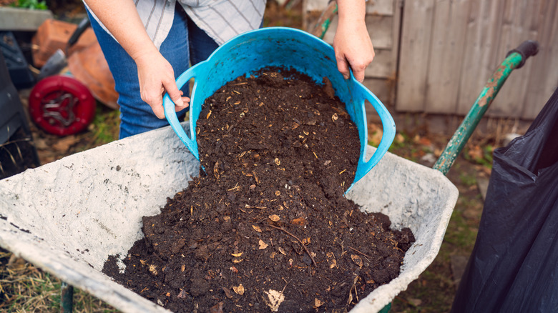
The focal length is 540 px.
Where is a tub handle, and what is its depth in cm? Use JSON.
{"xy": [385, 135], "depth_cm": 90.1}
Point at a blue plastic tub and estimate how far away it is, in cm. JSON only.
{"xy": [283, 57], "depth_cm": 106.6}
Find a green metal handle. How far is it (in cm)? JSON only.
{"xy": [476, 112], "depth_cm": 100.1}
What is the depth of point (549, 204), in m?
0.843
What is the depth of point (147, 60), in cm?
86.4
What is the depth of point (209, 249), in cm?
86.9
